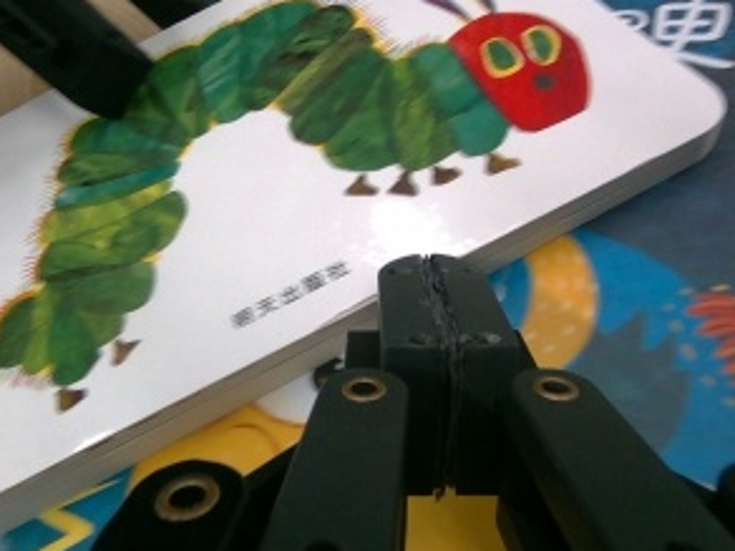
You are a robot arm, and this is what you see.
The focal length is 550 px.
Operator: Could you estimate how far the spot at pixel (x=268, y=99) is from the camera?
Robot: 146 millimeters
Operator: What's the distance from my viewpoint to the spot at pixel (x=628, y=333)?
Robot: 101 millimeters
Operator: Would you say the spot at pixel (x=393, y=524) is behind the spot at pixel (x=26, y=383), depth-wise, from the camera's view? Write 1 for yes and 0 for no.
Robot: 0
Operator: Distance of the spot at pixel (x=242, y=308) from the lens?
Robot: 101 millimeters
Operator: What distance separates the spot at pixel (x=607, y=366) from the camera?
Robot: 99 millimeters
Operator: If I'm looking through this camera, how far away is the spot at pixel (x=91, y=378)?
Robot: 102 millimeters
